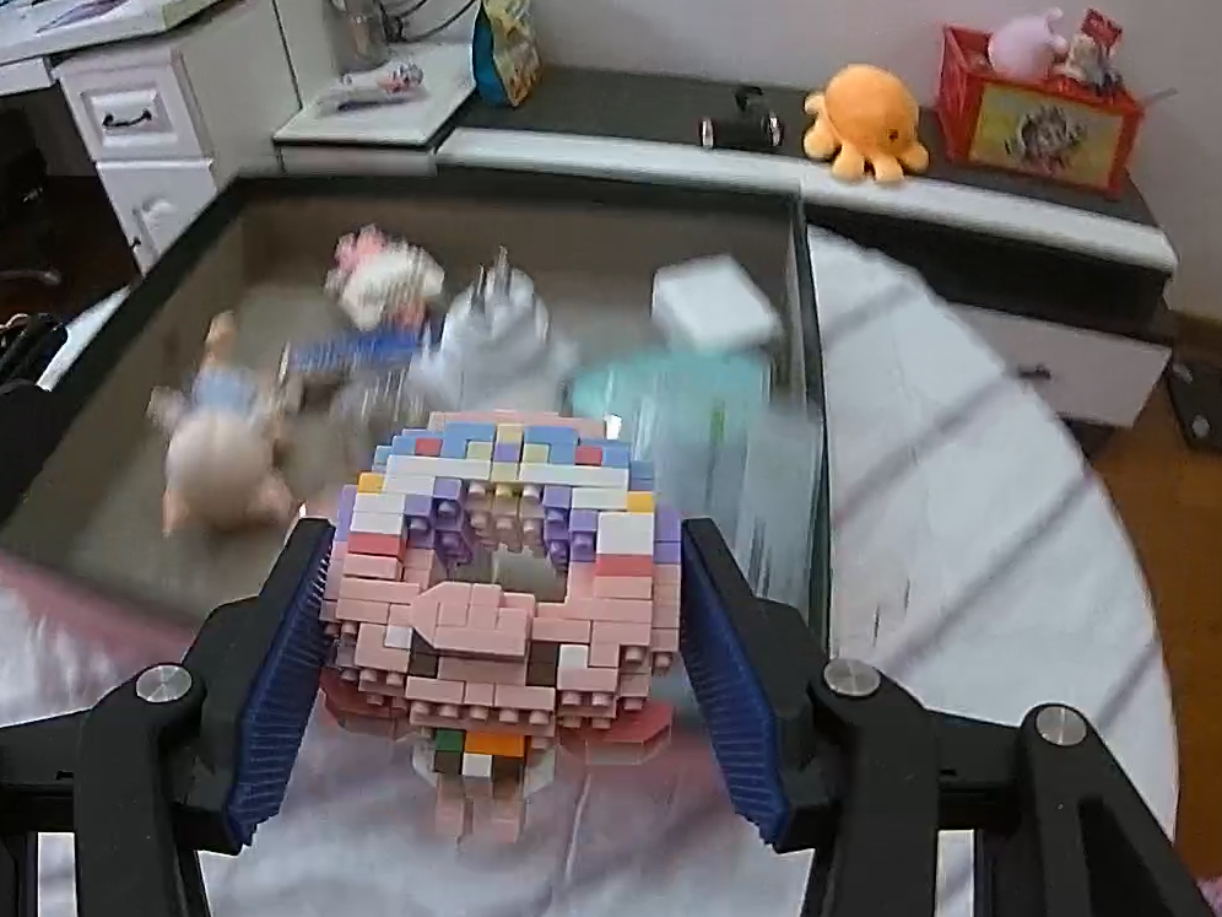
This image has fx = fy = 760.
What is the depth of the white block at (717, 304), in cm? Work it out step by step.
Real size ≈ 5.0 cm
Opposite edges: (652, 304), (769, 304)
Size in pixels = 769 - 652 = 117 px
Depth = focal length * real size / size in pixels = 760 * 5.0 / 117 = 32.5 cm
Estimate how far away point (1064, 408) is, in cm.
99.5
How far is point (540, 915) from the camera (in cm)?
16.3
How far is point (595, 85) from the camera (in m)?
1.289
